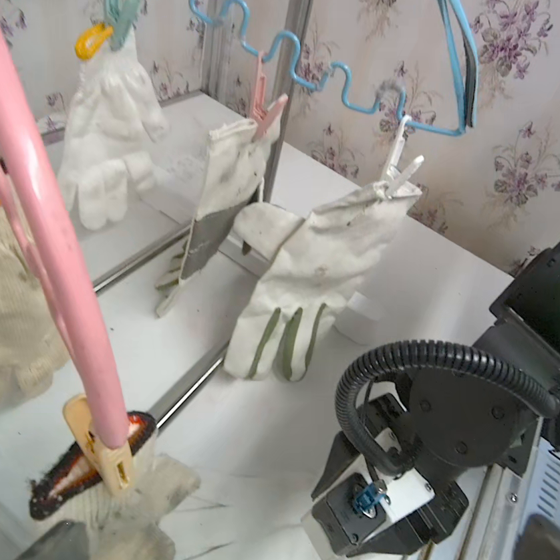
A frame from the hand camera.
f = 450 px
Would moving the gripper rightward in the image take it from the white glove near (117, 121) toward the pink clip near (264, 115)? yes
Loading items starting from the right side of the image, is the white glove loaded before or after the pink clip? after
